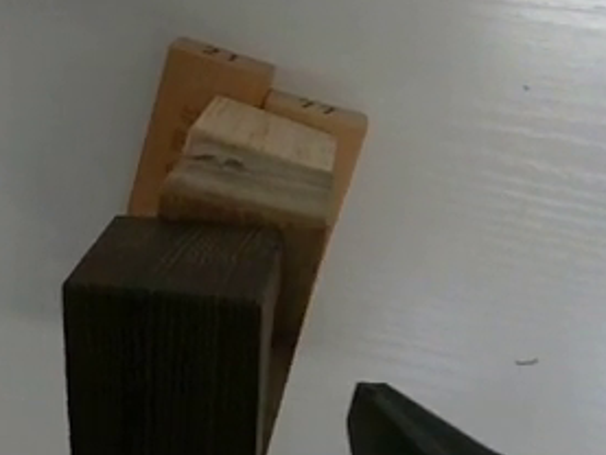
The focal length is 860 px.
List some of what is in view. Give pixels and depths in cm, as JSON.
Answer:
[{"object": "tan blocks", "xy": [250, 162], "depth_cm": 16.5}, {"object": "dark brown block", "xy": [171, 403], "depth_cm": 12.6}]

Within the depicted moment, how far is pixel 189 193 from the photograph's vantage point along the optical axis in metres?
0.148

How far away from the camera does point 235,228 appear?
145 mm

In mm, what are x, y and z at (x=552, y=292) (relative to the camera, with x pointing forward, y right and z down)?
(227, 62, 16)

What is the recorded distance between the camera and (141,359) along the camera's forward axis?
4.87 inches

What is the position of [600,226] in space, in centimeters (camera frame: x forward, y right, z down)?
(22.0, 7.0, 0.0)

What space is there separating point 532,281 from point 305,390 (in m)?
0.067

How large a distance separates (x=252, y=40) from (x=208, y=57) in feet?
0.044

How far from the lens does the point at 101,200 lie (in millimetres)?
227

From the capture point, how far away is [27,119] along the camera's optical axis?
0.221 m

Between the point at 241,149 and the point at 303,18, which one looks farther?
the point at 303,18

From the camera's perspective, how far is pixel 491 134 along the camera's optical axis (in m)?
0.214

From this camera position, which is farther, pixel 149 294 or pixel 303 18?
pixel 303 18

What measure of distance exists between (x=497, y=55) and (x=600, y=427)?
0.340 ft

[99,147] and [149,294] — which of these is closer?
[149,294]

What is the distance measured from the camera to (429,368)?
238 mm

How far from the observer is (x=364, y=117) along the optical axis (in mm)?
213

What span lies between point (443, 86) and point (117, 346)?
117mm
